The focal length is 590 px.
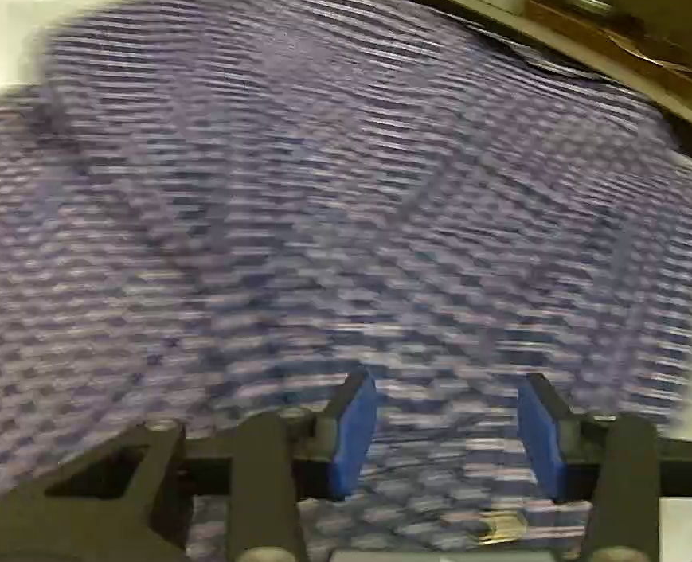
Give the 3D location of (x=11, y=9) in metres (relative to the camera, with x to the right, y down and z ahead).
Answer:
(-0.289, -0.215, 0.402)

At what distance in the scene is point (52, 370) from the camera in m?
0.193

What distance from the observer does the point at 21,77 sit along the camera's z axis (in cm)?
34.4

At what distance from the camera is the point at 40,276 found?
0.722ft

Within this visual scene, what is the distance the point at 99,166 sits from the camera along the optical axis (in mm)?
256

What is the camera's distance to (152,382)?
197 mm

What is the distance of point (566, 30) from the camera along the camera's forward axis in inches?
50.85

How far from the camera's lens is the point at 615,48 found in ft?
4.095

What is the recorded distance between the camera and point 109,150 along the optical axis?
0.260 metres

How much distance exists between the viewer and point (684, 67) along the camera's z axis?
1200 millimetres

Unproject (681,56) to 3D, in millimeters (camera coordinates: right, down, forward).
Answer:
(828, -565, 1247)
